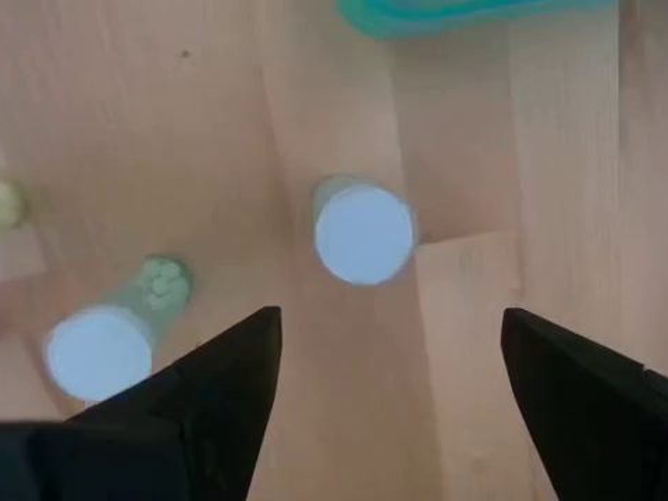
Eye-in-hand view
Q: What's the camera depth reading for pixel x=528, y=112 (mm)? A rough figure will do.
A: 176 millimeters.
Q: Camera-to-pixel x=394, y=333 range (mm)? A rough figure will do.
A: 195 millimeters.
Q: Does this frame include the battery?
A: No.
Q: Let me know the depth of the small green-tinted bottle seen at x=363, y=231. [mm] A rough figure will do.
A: 111 millimeters.
